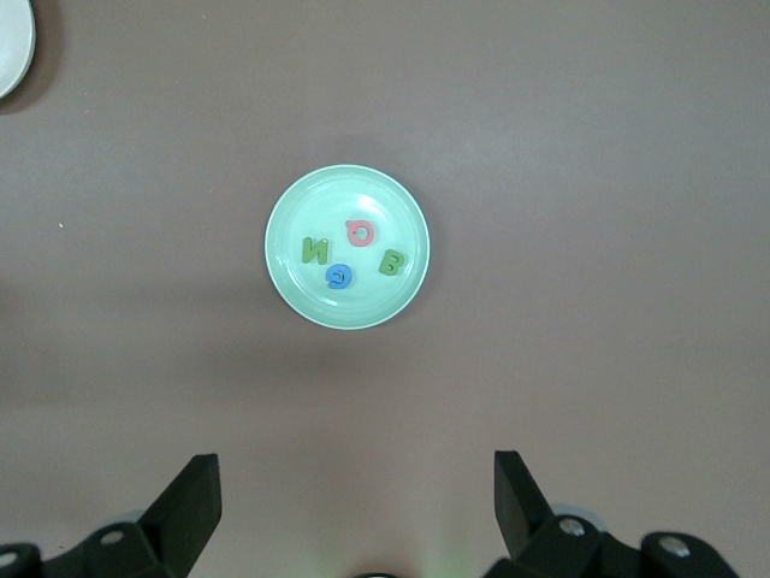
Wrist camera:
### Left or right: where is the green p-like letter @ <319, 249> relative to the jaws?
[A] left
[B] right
A

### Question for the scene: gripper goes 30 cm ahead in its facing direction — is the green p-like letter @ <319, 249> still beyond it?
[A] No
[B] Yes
B

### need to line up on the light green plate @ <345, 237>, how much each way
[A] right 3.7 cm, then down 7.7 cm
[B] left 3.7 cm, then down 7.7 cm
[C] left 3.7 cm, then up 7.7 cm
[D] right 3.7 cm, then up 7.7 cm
C

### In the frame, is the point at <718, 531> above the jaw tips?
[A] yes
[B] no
B

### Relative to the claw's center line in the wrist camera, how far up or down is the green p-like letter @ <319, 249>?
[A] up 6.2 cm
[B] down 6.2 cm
A

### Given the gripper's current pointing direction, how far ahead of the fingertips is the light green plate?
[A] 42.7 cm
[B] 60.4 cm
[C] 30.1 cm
A

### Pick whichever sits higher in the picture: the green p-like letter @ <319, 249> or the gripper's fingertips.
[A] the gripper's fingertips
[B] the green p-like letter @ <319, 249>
B

